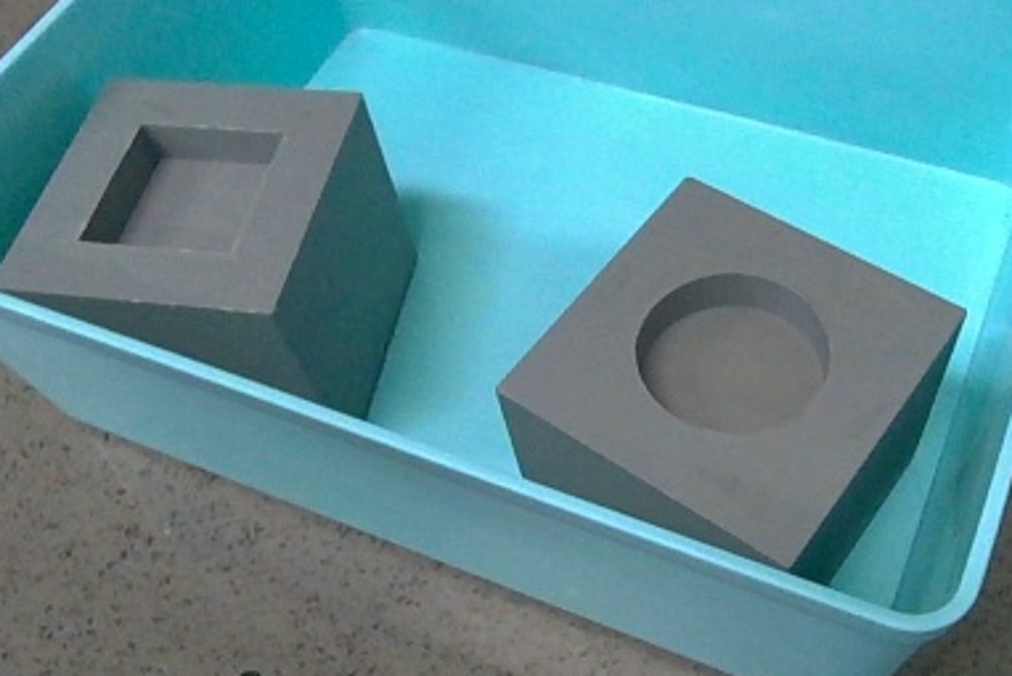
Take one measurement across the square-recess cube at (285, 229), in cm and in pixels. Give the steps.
Actual span ≈ 11.7 cm
Edge pixels: (68, 153), (410, 274)
Apparent span = √((410 − 68)² + (274 − 153)²) = 363 px
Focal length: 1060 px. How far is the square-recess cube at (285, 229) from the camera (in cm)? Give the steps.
Distance from the camera = focal length × actual span / apparent span = 1060 × 11.7 / 363 = 34.2 cm
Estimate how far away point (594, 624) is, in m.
0.329
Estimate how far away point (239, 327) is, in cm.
30.1
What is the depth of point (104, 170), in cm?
32.9
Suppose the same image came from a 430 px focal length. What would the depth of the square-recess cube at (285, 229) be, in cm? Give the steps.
Distance from the camera = focal length × actual span / apparent span = 430 × 11.7 / 363 = 13.9 cm
